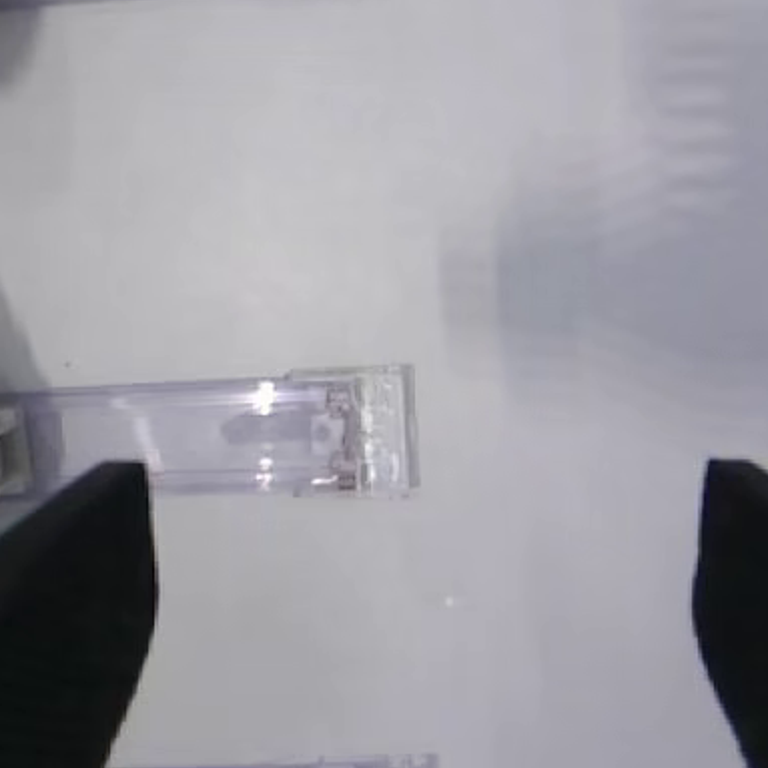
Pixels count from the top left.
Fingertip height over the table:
168 mm
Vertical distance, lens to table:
284 mm
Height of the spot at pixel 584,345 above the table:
0 mm
